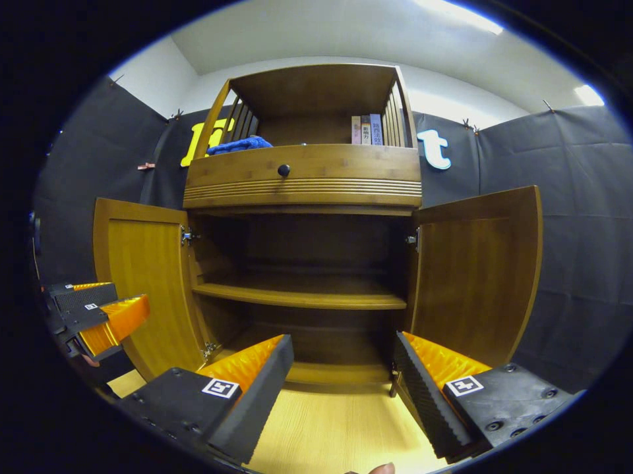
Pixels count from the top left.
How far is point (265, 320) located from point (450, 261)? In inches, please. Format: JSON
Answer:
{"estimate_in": 31.0}
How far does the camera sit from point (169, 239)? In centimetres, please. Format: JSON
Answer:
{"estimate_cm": 38.4}
